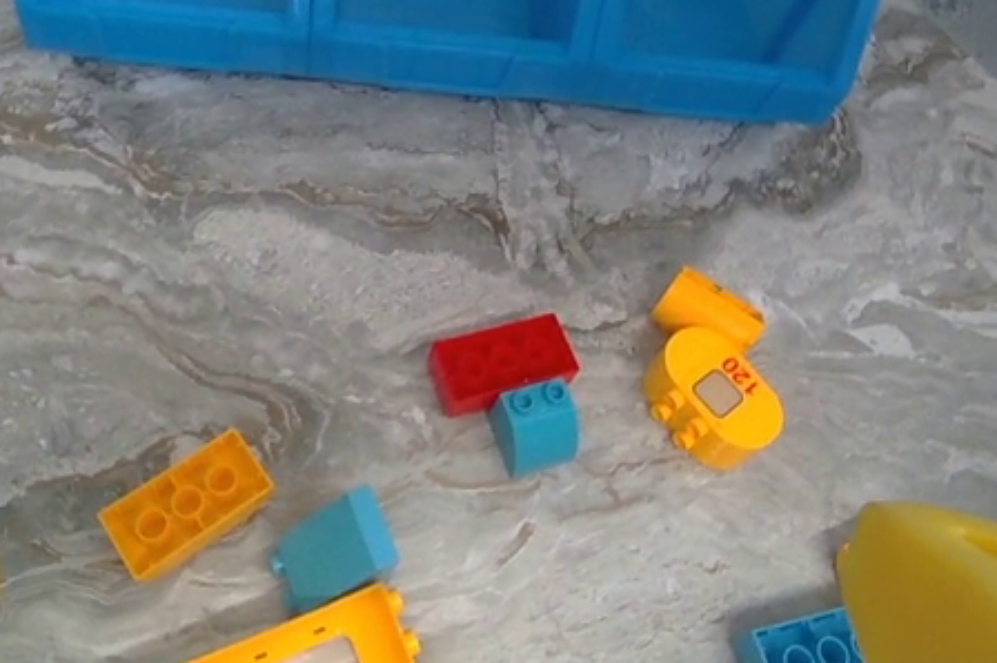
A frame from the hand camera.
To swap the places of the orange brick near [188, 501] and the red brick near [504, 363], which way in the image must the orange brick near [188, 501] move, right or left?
Right.
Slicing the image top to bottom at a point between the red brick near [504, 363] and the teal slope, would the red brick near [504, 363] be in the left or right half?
Right.
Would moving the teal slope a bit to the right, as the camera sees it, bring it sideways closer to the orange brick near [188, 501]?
No.
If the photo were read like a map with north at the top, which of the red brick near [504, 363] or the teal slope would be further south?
The teal slope.
